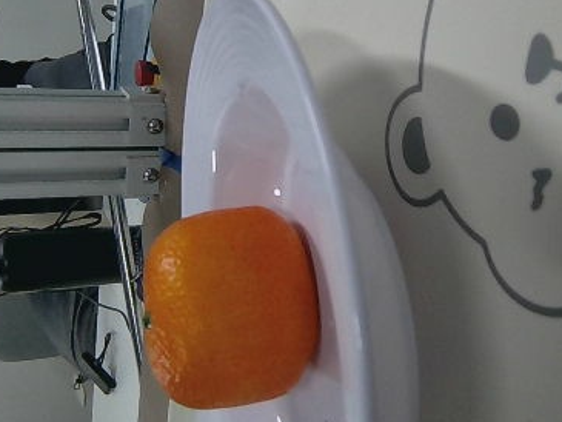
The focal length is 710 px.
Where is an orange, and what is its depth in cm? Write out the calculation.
Position in the image: (231, 308)
Edge pixels: (217, 210), (240, 404)
Apparent size = sqrt((240 - 217)**2 + (404 - 210)**2) = 195 px
Physical size ~ 5.9 cm
Depth = focal length * physical size / apparent size = 710 * 5.9 / 195 = 21.5 cm
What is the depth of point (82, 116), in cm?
42.7
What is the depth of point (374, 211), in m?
0.181
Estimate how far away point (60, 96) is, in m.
0.426
